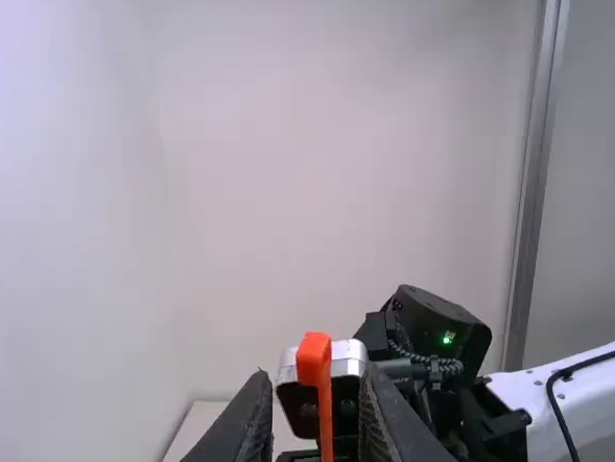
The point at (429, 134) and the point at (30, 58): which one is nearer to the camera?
The point at (30, 58).
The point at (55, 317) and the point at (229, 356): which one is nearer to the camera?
The point at (55, 317).
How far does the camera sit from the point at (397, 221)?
90.9 cm.
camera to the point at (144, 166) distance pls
85.8 cm.
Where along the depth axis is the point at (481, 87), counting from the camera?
82.8 cm.
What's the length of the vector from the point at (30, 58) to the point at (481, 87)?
78.0 cm.
